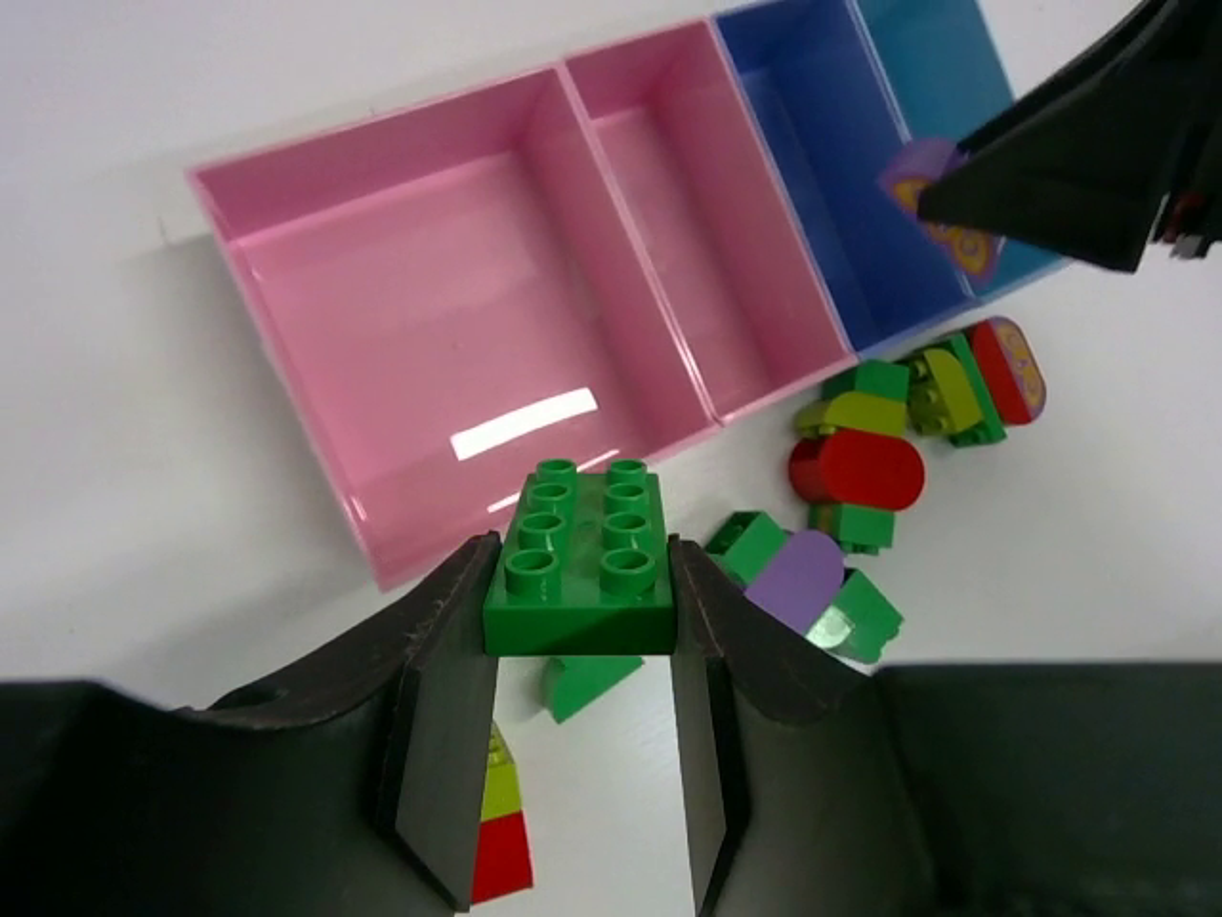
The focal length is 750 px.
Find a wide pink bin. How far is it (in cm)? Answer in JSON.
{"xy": [443, 276], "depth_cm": 35.3}
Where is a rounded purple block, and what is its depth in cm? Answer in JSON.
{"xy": [799, 581], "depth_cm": 36.5}
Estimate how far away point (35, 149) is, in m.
0.311
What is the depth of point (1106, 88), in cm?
23.3
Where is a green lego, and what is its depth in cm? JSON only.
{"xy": [579, 587], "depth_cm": 12.8}
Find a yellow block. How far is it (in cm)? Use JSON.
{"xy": [863, 411], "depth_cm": 38.2}
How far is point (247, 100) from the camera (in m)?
0.336
